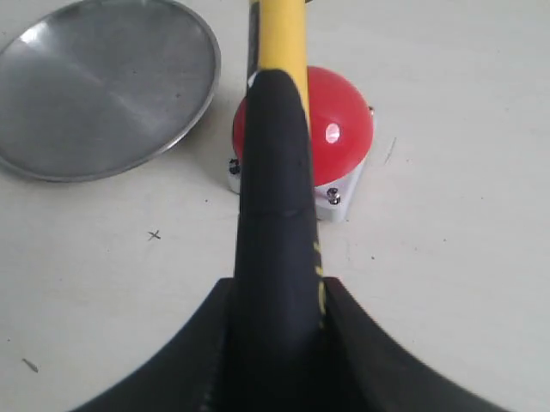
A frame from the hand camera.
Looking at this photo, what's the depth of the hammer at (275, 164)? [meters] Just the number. 0.103
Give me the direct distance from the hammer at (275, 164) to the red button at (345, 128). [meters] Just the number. 0.166
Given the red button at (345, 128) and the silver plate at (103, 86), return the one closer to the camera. red button
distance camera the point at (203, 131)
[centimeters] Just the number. 34.4
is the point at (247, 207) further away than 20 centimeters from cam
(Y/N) N
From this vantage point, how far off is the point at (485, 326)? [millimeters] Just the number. 252
